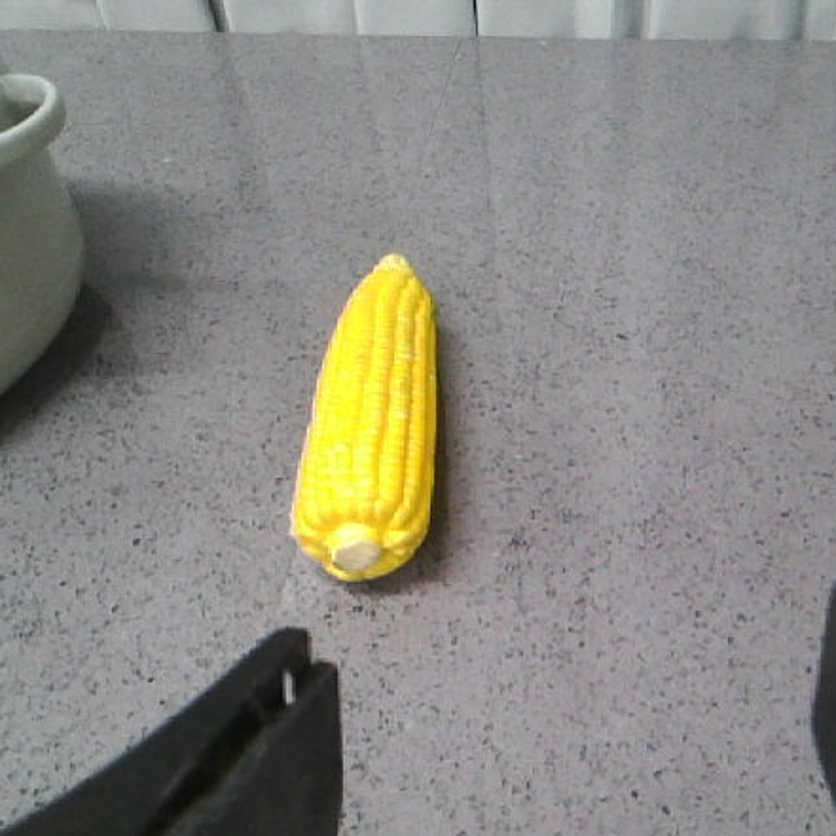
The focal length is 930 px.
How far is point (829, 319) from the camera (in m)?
0.46
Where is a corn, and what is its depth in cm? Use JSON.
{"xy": [363, 493], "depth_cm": 31.3}
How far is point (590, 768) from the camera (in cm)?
29.1
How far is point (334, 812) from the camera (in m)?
0.11
